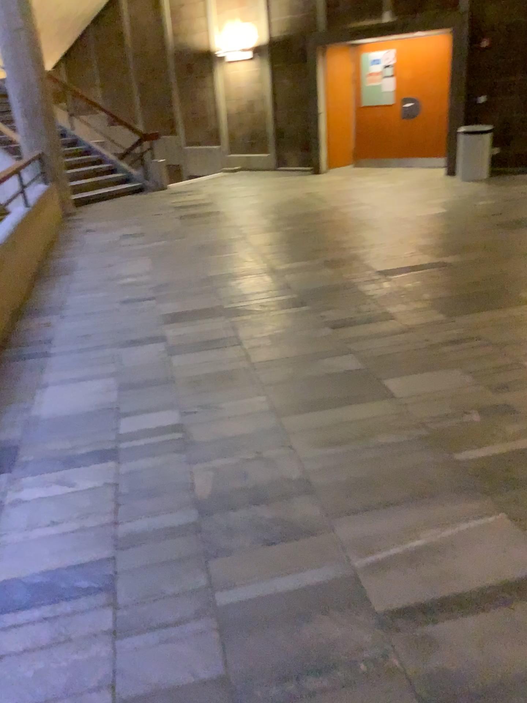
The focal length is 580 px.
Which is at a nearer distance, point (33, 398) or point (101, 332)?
point (33, 398)

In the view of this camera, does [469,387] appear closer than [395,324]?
Yes

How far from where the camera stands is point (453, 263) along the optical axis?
4.63 m

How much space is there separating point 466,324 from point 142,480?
223 cm

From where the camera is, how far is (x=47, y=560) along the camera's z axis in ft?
6.59

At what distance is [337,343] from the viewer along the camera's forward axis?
349 cm

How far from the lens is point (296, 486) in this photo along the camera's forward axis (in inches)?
89.6

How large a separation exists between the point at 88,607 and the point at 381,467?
120 centimetres

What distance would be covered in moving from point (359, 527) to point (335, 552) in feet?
0.49

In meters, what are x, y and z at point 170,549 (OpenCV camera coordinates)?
(-0.32, 0.71, 2.01)

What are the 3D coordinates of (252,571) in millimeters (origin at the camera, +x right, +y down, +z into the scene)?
(-32, 740, 1890)

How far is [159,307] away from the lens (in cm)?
437

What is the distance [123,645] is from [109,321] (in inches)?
110

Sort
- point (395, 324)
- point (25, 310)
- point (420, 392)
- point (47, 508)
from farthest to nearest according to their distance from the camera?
point (25, 310) > point (395, 324) > point (420, 392) > point (47, 508)

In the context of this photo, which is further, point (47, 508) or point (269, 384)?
point (269, 384)

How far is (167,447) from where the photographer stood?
259 centimetres

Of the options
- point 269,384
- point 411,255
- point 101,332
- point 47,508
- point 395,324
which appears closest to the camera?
point 47,508

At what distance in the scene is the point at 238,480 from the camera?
2340 mm

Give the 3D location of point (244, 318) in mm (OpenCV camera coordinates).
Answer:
(-124, -174, 3992)

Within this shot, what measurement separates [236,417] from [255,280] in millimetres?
2143

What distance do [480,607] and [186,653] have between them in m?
0.86

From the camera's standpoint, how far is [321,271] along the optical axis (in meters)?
4.75

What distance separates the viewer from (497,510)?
2.05 metres
